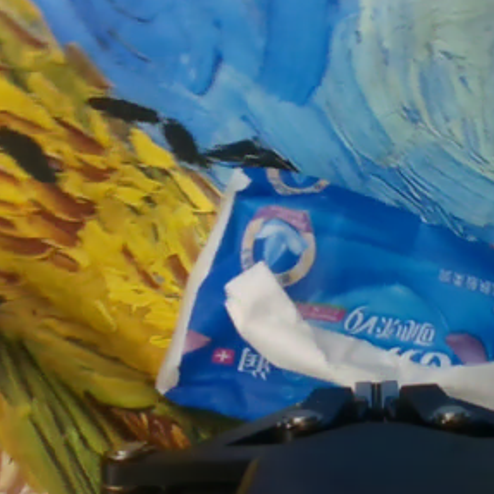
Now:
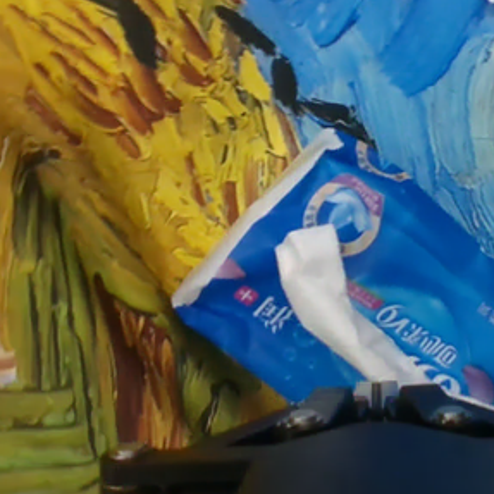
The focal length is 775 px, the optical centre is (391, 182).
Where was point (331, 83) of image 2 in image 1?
[225, 124]
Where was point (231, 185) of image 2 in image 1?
[174, 257]
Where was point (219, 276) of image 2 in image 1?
[188, 349]
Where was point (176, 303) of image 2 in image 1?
[163, 390]
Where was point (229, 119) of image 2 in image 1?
[146, 199]
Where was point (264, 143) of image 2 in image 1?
[188, 207]
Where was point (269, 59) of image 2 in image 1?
[157, 127]
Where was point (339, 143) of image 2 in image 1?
[247, 180]
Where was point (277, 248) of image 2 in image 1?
[227, 303]
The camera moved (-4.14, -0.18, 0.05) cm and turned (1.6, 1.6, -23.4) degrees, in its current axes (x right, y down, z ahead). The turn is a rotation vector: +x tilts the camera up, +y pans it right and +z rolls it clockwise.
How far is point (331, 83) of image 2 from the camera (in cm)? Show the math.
In image 1: (225, 124)
Lens distortion: small
Without the rotation = (225, 124) rotated by (-1.6, -1.6, 23.4) degrees = (236, 79)
Disparity in x = 236 - 331 = -95 px
Pixels from centre = 236 - 391 = -155 px
Depth = (focal length · move right - pixels from centre · move ahead) / disparity = (775 · (-4.14) - (-155) · 0.05) / (-95) = (-3208.5 - (-7.75)) / (-95) = -3200.75 / (-95) = 33.7 cm
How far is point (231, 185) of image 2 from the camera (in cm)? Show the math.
In image 1: (174, 257)
Lens distortion: small
Without the rotation = (174, 257) rotated by (-1.6, -1.6, 23.4) degrees = (134, 181)
Disparity in x = 134 - 231 = -97 px
Pixels from centre = 134 - 391 = -257 px
Depth = (focal length · move right - pixels from centre · move ahead) / disparity = (775 · (-4.14) - (-257) · 0.05) / (-97) = (-3208.5 - (-12.85)) / (-97) = -3195.65 / (-97) = 32.9 cm
